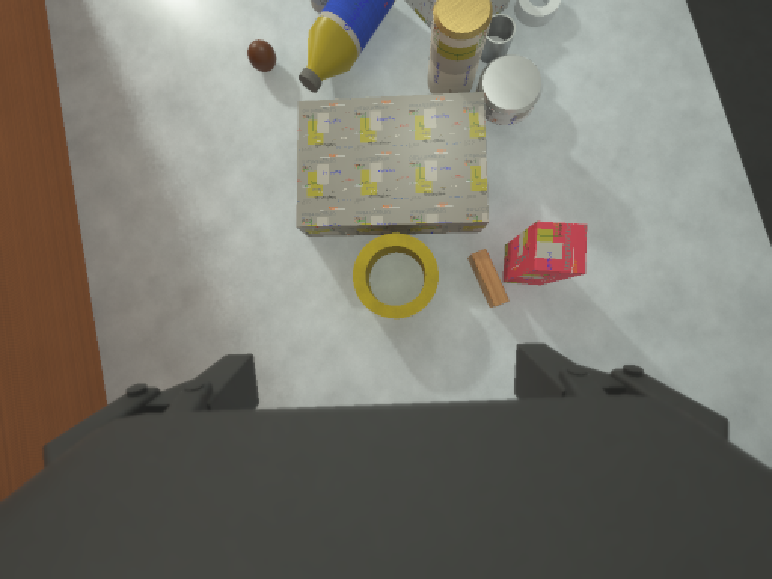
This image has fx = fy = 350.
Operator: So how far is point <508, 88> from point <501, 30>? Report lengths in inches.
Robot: 4
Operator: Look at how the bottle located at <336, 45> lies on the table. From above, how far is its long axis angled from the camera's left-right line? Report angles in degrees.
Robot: 57
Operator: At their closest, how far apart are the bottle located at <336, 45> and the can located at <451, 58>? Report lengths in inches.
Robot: 4
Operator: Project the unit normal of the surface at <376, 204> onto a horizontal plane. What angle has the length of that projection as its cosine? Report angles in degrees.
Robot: 90
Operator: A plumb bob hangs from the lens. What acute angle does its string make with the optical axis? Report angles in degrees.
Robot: 6
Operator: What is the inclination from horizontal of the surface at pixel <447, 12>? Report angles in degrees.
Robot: 1
